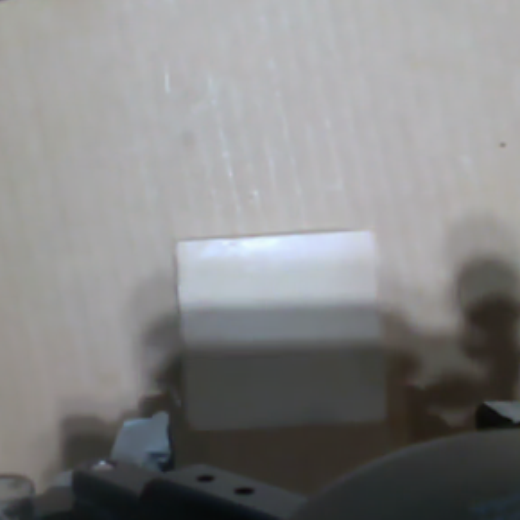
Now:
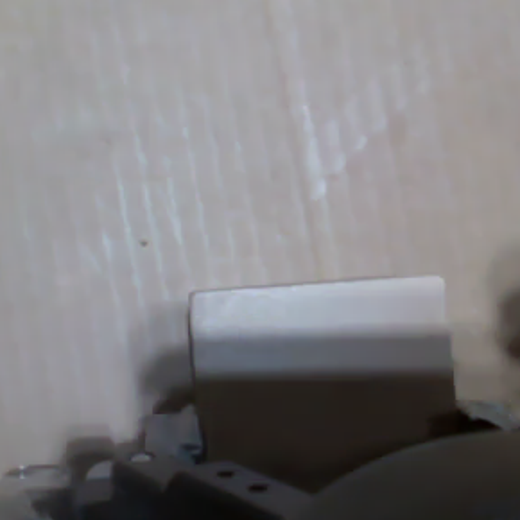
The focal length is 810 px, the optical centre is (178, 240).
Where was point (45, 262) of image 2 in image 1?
[415, 165]
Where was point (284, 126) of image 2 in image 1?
out of view
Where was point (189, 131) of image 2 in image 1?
out of view
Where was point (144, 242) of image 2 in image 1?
[501, 144]
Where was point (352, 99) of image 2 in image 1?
out of view
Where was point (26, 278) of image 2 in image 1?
[398, 179]
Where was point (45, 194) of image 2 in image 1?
[413, 106]
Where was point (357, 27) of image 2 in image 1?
out of view
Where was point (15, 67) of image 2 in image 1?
out of view
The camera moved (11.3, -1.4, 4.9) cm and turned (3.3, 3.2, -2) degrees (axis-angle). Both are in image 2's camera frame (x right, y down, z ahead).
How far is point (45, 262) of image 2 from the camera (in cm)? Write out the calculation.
Match in image 1: (415, 165)
Lens distortion: small
Without the rotation = (415, 165) rotated by (-3.3, -3.2, 2) degrees = (368, 220)
Parallax in x = 368 - 45 = 323 px
Pixels from centre = 368 - 178 = 190 px
Depth = (focal length · move right - pixels from centre · move ahead) / parallax = (810 · 11.3 - 190 · 4.9) / 323 = (9153 - 931) / 323 = 8222 / 323 = 25.5 cm
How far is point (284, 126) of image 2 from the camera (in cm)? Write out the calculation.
Match in image 1: out of view, so can't triangulate
Depth ≈ 25.8 cm
